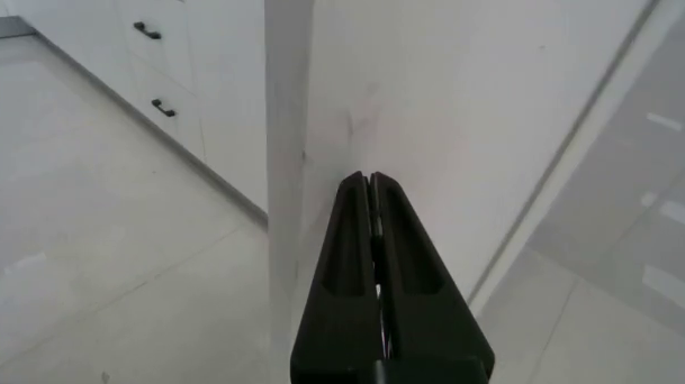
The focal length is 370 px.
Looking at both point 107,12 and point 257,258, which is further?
point 107,12

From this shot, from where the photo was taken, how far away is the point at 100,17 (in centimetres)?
126.5

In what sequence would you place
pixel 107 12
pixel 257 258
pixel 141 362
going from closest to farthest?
pixel 141 362, pixel 257 258, pixel 107 12

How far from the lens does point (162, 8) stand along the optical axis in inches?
37.13

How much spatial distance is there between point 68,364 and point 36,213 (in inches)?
19.40

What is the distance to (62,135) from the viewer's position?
50.14 inches

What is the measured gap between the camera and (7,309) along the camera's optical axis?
781 mm

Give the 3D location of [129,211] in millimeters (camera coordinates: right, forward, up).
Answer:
(-597, 1025, -57)

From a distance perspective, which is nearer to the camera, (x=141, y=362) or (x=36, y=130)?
(x=141, y=362)

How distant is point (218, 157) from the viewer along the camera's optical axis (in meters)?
1.034

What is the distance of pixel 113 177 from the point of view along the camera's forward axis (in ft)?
3.707

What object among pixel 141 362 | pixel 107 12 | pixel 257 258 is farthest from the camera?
pixel 107 12

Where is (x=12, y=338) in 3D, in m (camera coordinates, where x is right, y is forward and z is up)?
(-0.668, 0.737, -0.297)

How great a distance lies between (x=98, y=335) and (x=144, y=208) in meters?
0.384

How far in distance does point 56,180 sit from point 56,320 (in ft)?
1.688

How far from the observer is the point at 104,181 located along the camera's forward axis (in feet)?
3.650

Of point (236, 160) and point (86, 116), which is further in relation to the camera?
point (86, 116)

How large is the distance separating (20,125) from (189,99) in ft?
2.498

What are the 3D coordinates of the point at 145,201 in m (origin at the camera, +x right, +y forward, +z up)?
(-0.573, 1.062, -0.030)

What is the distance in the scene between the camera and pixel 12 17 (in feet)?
5.931

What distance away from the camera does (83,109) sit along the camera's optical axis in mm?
1413

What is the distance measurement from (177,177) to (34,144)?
52.8cm

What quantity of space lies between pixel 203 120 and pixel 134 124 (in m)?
0.527
